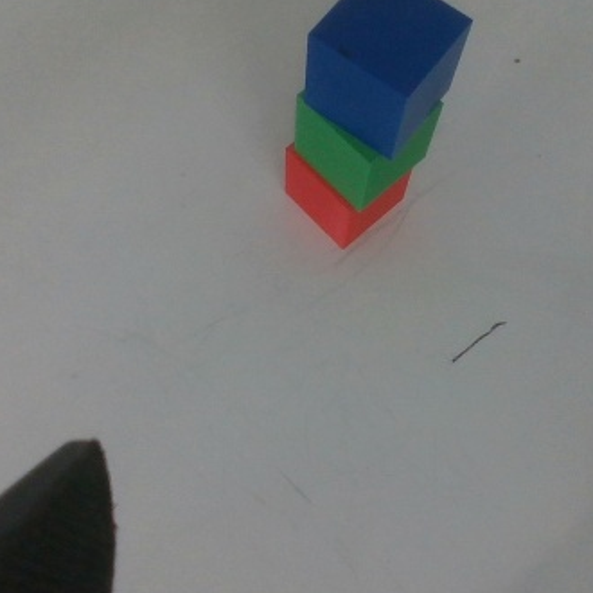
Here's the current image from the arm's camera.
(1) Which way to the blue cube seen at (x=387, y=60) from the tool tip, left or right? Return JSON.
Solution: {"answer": "right"}
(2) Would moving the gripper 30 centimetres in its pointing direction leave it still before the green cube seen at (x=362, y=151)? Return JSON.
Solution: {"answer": false}
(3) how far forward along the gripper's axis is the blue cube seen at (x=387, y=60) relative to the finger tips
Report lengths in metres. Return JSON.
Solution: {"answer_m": 0.239}
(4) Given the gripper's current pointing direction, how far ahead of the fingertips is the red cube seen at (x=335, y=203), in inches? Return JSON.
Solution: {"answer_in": 11.5}
